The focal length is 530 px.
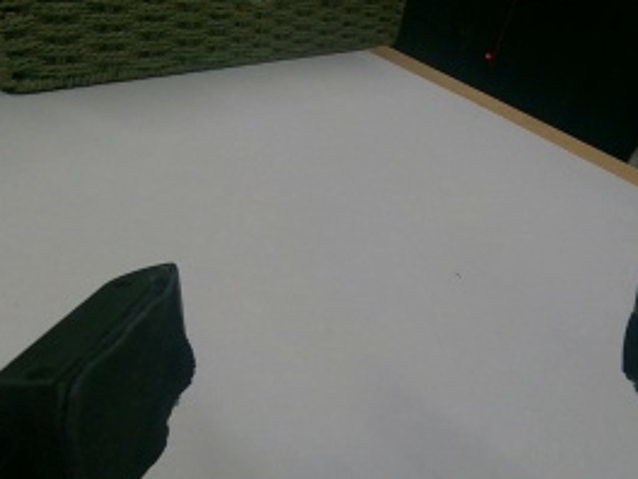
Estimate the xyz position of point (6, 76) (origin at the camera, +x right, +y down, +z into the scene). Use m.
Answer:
(-0.177, -0.093, 0.315)

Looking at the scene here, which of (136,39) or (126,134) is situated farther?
(136,39)

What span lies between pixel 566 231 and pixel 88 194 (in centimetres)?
27.3

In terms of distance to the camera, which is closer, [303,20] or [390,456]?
[390,456]

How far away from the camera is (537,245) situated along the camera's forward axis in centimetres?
30.0

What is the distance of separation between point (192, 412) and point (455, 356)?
0.354 feet

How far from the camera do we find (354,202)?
298 mm

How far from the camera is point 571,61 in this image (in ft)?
5.484

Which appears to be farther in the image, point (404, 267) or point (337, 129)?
point (337, 129)

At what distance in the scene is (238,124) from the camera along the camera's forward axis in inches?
13.67

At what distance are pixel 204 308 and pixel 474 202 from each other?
0.620 feet

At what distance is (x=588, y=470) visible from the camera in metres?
0.184

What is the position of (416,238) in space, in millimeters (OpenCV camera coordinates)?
(54, -1, 282)

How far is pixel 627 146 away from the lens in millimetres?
1576

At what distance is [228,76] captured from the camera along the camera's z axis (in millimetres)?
405

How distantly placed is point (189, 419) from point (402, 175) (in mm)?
213

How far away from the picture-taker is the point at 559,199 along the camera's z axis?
0.353m

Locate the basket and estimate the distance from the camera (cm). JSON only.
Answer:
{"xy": [148, 18], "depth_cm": 35.3}
